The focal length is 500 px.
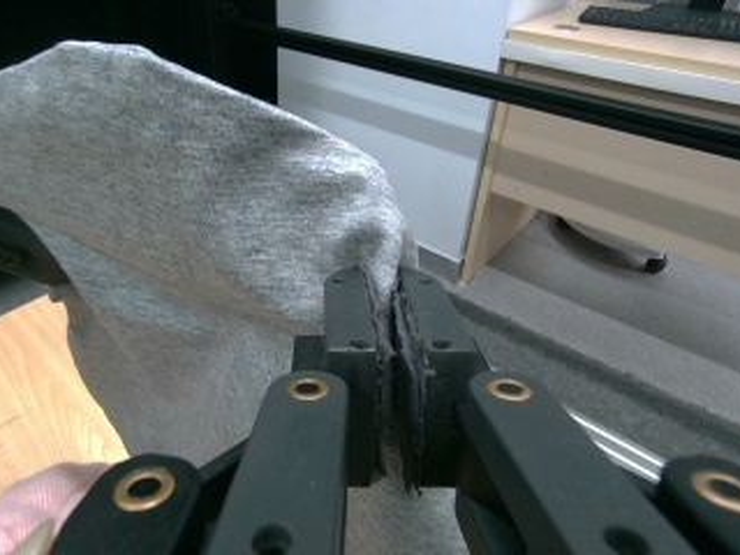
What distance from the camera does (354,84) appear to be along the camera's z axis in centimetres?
148.2

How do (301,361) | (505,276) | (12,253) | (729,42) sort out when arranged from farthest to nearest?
(505,276)
(729,42)
(12,253)
(301,361)

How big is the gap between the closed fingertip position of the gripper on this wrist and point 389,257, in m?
0.013

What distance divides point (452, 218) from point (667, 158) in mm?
557

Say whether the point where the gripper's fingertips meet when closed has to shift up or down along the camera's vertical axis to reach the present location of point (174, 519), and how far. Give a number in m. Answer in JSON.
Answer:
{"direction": "down", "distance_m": 0.018}

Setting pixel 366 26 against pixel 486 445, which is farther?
pixel 366 26

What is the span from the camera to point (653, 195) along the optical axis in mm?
1180

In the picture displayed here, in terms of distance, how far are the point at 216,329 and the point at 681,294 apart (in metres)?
1.749

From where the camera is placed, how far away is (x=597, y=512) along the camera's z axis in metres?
0.051

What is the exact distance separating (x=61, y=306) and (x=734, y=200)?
4.081 ft

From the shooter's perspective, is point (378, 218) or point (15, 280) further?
point (15, 280)

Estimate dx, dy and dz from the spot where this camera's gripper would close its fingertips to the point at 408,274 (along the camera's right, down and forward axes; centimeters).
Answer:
(0.8, -0.7, 0.1)

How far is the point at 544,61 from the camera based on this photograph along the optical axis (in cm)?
115.6

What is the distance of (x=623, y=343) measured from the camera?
141.5cm

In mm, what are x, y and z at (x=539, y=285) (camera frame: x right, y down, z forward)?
(525, 25, 1605)

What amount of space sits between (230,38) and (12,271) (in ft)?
4.229

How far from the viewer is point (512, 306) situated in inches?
59.71

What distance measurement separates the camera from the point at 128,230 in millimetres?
153

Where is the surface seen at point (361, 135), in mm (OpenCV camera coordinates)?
(-28, -439, 1553)

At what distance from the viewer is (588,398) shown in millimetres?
1252

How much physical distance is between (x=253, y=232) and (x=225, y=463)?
0.070 m

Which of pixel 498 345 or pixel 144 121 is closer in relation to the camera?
pixel 144 121

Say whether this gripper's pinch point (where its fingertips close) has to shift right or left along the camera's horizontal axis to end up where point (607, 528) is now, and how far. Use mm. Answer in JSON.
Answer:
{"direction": "right", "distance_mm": 22}

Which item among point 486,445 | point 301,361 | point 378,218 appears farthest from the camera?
point 378,218

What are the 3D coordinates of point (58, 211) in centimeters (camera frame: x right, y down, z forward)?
(-10.5, -2.2, 16.2)

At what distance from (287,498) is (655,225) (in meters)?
1.344

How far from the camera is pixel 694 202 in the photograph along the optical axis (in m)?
1.137
